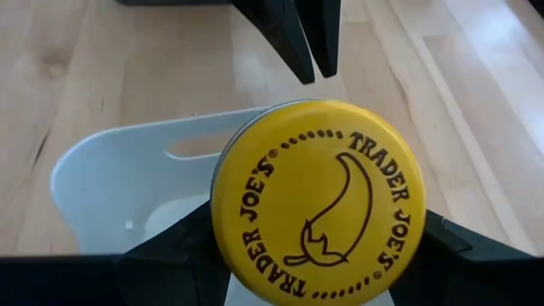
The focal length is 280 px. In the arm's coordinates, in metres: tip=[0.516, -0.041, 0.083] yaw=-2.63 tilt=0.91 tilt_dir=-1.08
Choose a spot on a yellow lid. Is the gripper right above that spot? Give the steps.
Yellow lid: at (319, 200)
Going straight down, the gripper lands at: (297, 197)
Offset right in the picture ≈ 0.000 m
Offset up in the picture ≈ -0.017 m
Picture right, in the arm's axes = (cos(yaw), sin(yaw)) = (cos(-2.63), sin(-2.63)) = (-0.872, -0.490)
Picture up, in the arm's axes = (-sin(yaw), cos(yaw)) = (0.490, -0.872)
Move = offset right × picture right + offset up × picture up = 0.000 × (-0.872, -0.490) + (-0.017) × (0.490, -0.872) = (-0.008, 0.015) m
New position = tip + move = (0.516, -0.041) + (-0.008, 0.015) = (0.508, -0.026) m
Length of the move = √((-0.008)² + 0.015²) = 0.017 m
Lined up (within 0.02 m)? 0.017 < 0.02, so yes
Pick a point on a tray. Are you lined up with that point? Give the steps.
Tray: at (93, 183)
Going straight down, the gripper lands at: (297, 197)
Offset right in the picture ≈ -0.090 m
Offset up in the picture ≈ 0.009 m
Picture right, in the arm's axes = (cos(yaw), sin(yaw)) = (cos(-2.63), sin(-2.63)) = (-0.872, -0.490)
Picture up, in the arm's axes = (-sin(yaw), cos(yaw)) = (0.490, -0.872)
Move = offset right × picture right + offset up × picture up = -0.090 × (-0.872, -0.490) + 0.009 × (0.490, -0.872) = (0.083, 0.036) m
New position = tip + move = (0.516, -0.041) + (0.083, 0.036) = (0.599, -0.005) m
Length of the move = √(0.083² + 0.036²) = 0.090 m
Lined up (within 0.02 m)? 0.090 ≥ 0.02, so no
